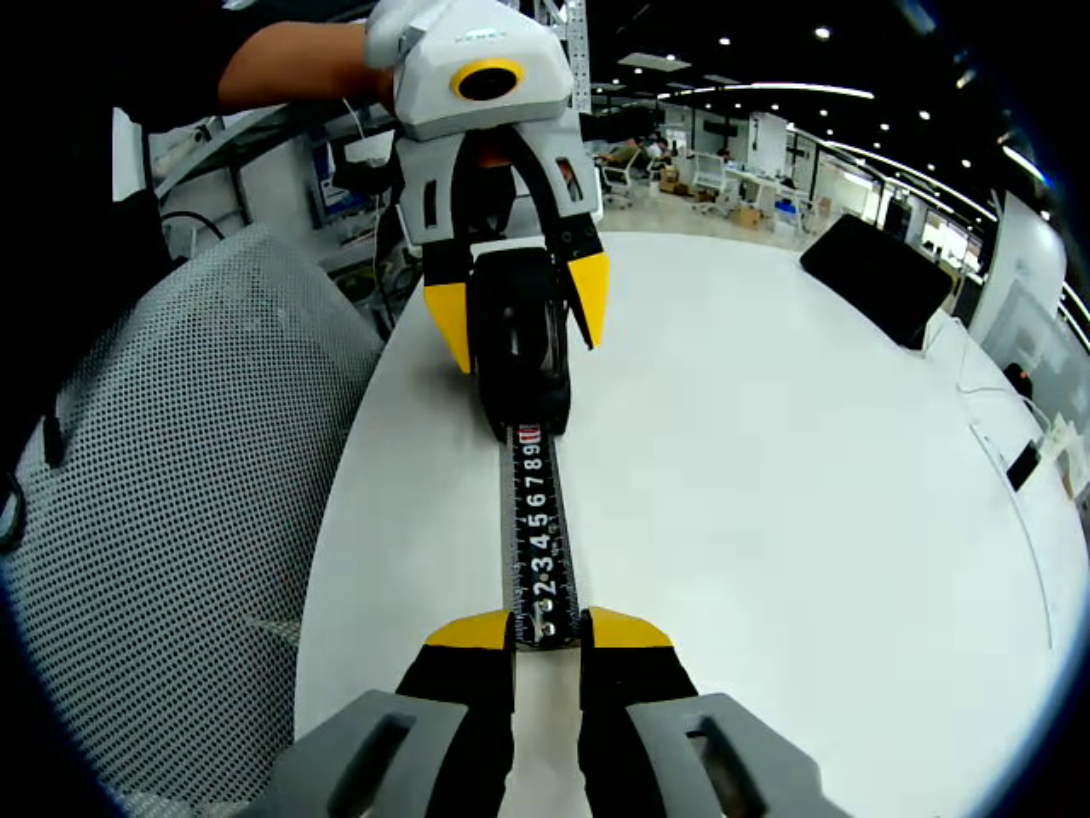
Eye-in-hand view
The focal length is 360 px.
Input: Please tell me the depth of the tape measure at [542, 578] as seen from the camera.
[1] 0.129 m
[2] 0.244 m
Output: [1]
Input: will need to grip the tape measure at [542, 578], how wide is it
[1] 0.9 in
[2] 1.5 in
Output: [1]
